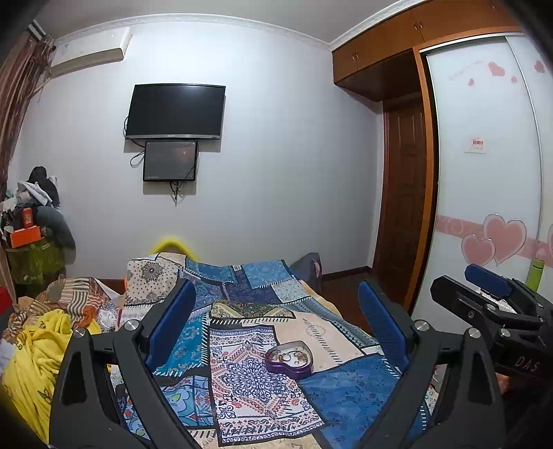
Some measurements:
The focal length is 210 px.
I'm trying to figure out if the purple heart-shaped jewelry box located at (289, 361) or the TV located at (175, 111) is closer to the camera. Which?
The nearer one is the purple heart-shaped jewelry box.
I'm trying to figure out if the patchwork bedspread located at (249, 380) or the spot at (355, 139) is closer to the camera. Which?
The nearer one is the patchwork bedspread located at (249, 380).
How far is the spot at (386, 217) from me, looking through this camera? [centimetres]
The depth is 206.9 cm.
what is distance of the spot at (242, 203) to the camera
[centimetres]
Approximately 164.1 cm.
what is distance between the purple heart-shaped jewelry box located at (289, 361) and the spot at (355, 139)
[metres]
Somewhere around 2.119 m.
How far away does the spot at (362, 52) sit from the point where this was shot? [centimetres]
Its depth is about 131.1 cm.
